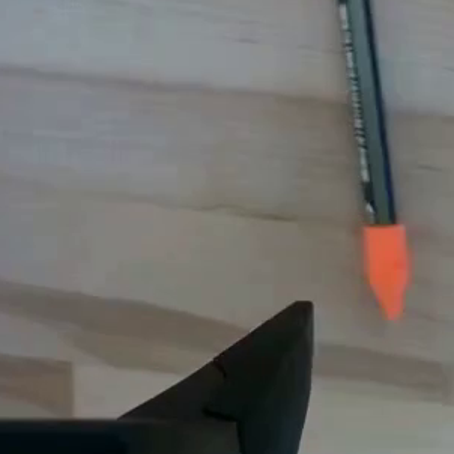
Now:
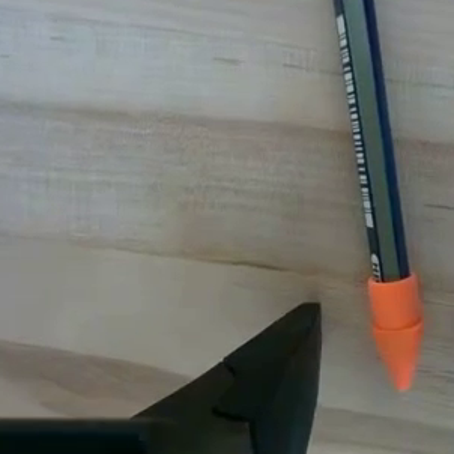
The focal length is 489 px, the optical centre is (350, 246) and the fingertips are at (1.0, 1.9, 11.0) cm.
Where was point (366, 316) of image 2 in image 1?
[360, 260]
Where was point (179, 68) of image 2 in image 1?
[199, 46]
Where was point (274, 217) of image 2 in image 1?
[280, 173]
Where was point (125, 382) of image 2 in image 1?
[144, 323]
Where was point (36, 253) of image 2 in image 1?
[67, 205]
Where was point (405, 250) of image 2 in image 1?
[394, 201]
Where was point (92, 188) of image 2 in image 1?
[120, 147]
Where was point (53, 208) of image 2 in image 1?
[83, 164]
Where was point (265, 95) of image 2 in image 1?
[273, 70]
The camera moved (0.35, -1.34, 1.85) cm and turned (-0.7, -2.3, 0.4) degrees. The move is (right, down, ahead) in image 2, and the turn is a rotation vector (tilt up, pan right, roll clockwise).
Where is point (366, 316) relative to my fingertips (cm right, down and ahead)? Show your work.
Same point in image 1: (360, 260)
Lens distortion: small
Corrected for the turn = (360, 260) rotated by (0.7, 2.3, -0.4) degrees = (380, 254)
Parallax in y = 254 - 316 = -62 px
Pixels from centre = 254 - 246 = 8 px
Depth = (focal length × move down - pixels from centre × move ahead) / parallax = (489 × (-1.34) - 8 × 1.85) / (-62) = (-655.26 - 14.8) / (-62) = -670.06 / (-62) = 10.8 cm
Right of the camera = (x - centre x) × depth / focal length = (366 - 350) × 10.8 / 489 = 0.4 cm
Down from the camera = (y - centre y) × depth / focal length = (316 - 246) × 10.8 / 489 = 1.5 cm
Offset = (right, down, depth) - fingertips = (0.4, 1.5, 10.8) - (1.0, 1.9, 11.0) = (-0.6, -0.4, -0.2) cm
Between the fingers? yes
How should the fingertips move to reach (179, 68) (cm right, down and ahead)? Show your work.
Same point in image 1: (199, 46)
Lens distortion: small
Corrected for the turn = (199, 46) rotated by (0.7, 2.3, -0.4) degrees = (218, 42)
Parallax in x = 218 - 179 = 39 px
Pixels from centre = 218 - 350 = -132 px
Depth = (focal length × move right - pixels from centre × move ahead) / parallax = (489 × 0.35 - (-132) × 1.85) / 39 = (171.15 - (-244.2)) / 39 = 415.35 / 39 = 10.7 cm
Right of the camera = (x - centre x) × depth / focal length = (179 - 350) × 10.7 / 489 = -3.7 cm
Down from the camera = (y - centre y) × depth / focal length = (68 - 246) × 10.7 / 489 = -3.9 cm
Offset = (right, down, depth) - fingertips = (-3.7, -3.9, 10.7) - (1.0, 1.9, 11.0) = (-4.7, -5.8, -0.3) cm
Between the fingers? no
